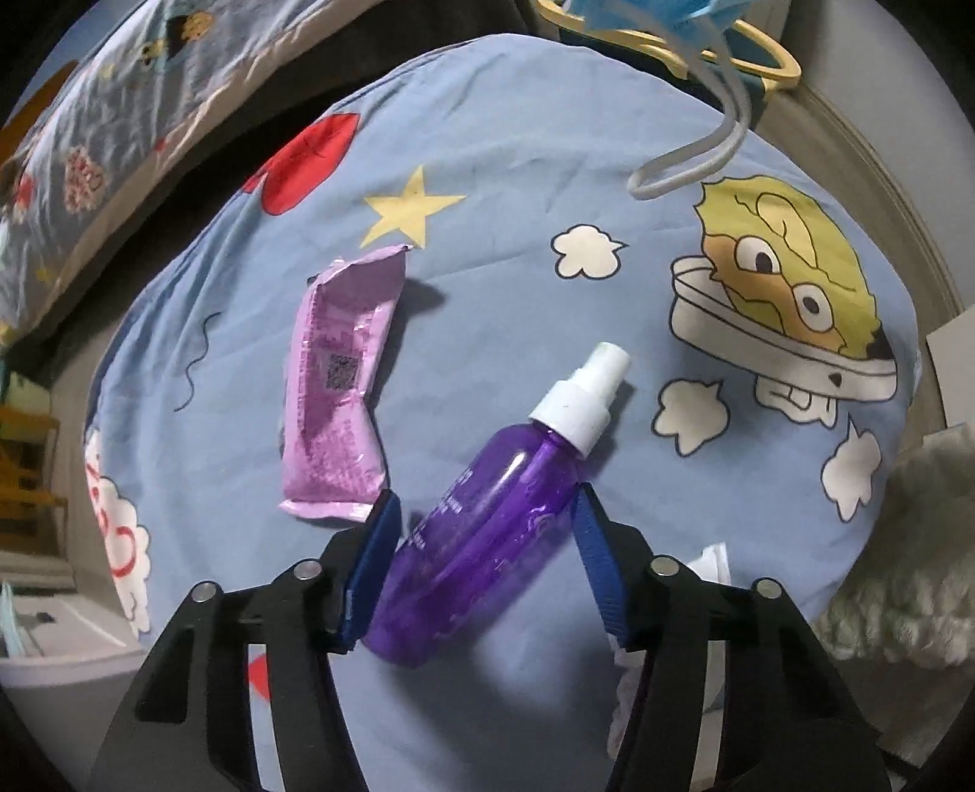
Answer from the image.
- Which way, left or right, should the bottle be dragged across the image to reach the blue cartoon-print cloth at pixel 763,323?
- right
- With the blue cartoon-print cloth at pixel 763,323 as the fixed target, is the bottle moved down or up in the image?
- up
- Would a finger opening of 7 centimeters be too small for the bottle?
- no
